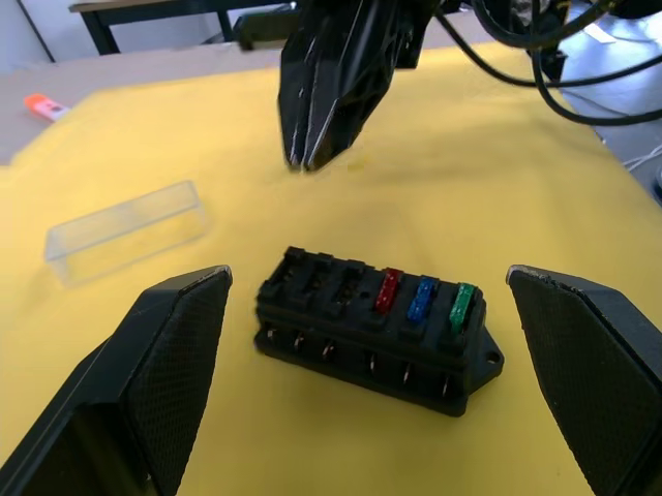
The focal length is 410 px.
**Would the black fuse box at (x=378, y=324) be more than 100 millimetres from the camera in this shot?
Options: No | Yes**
Yes

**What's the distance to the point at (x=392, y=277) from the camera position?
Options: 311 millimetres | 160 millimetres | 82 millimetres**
160 millimetres

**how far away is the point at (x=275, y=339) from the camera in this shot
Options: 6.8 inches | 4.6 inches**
6.8 inches

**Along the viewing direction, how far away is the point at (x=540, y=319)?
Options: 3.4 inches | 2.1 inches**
3.4 inches

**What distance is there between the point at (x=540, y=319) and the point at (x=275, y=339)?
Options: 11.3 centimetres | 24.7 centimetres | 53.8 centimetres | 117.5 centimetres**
11.3 centimetres

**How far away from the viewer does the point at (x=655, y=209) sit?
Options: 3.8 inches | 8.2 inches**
8.2 inches

